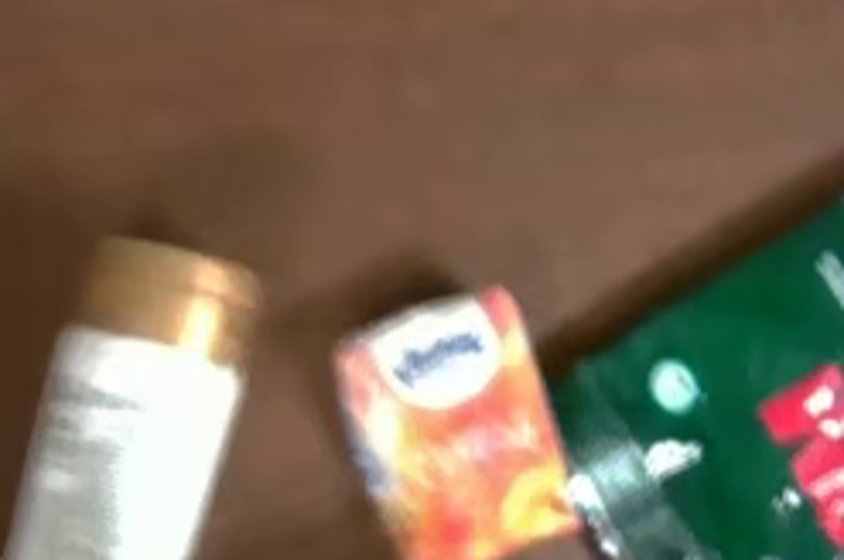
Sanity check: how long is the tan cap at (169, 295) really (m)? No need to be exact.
I'd guess 0.04 metres.

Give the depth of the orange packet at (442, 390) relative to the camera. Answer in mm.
Maybe 320 millimetres.

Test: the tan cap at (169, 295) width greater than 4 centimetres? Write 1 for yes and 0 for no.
0

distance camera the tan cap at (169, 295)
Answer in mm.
It's about 292 millimetres away.

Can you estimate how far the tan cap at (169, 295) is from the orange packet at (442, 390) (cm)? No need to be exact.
roughly 8 centimetres

